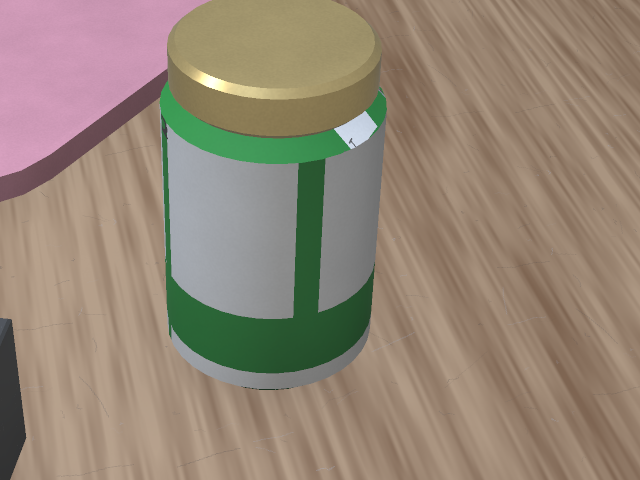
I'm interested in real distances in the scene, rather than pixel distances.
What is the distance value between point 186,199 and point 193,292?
3.2 cm

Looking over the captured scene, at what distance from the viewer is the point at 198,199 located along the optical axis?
0.381m

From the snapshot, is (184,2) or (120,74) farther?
(184,2)

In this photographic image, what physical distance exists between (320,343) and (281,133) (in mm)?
74

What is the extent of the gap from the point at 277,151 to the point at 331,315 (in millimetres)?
60

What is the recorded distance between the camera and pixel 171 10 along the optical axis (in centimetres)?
60.4

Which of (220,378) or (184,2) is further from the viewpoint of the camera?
(184,2)

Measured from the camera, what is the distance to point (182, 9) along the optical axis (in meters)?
0.605

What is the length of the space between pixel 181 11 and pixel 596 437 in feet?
0.933

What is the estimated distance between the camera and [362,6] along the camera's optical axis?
0.620m

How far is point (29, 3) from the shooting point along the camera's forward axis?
60.4 cm

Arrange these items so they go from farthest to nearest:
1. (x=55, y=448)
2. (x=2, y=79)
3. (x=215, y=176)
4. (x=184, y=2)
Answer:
(x=184, y=2), (x=2, y=79), (x=55, y=448), (x=215, y=176)

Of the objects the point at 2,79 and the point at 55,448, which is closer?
the point at 55,448

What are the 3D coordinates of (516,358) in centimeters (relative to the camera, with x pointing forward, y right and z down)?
(43.8, 6.1, 3.7)

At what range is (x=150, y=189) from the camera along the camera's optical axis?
0.503 m

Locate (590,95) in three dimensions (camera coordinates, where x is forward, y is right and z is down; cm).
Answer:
(56.7, 10.9, -5.8)

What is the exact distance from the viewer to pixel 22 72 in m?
0.558

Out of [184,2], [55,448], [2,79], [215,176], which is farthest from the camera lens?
[184,2]

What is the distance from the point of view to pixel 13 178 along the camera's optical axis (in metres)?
0.491

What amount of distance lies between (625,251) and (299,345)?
0.138 metres

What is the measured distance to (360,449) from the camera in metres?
0.404

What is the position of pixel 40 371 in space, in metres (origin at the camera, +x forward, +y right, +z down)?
(0.425, -0.084, 0.040)

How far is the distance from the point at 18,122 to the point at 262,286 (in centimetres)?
17.9
